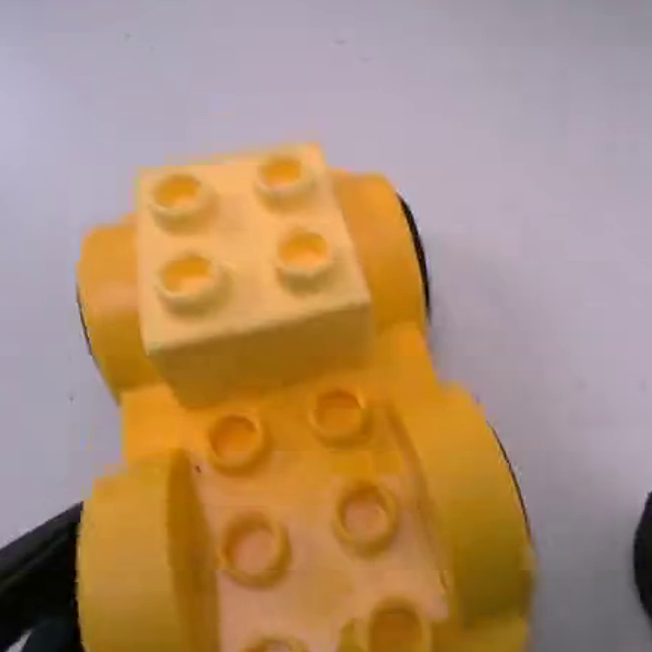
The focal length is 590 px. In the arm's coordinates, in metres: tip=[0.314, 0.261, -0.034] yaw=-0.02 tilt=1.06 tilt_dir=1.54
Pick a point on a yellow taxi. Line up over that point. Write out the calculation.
Yellow taxi: pixel (311, 472)
Where the gripper would land: (384, 528)
Gap right in the picture ≈ -0.011 m
Gap up in the picture ≈ 0.004 m
Picture right, in the arm's axes = (cos(yaw), sin(yaw)) = (cos(-0.02), sin(-0.02)) = (1.000, -0.020)
Picture up, in the arm's axes = (-sin(yaw), cos(yaw)) = (0.020, 1.000)
Move = gap right × picture right + gap up × picture up = -0.011 × (1.000, -0.020) + 0.004 × (0.020, 1.000) = (-0.011, 0.004) m
Goal = tip + move = (0.314, 0.261) + (-0.011, 0.004) = (0.303, 0.265) m
Distance to move = √((-0.011)² + 0.004²) = 0.012 m
Lined up already (within 0.02 m)? 0.012 < 0.02, so yes
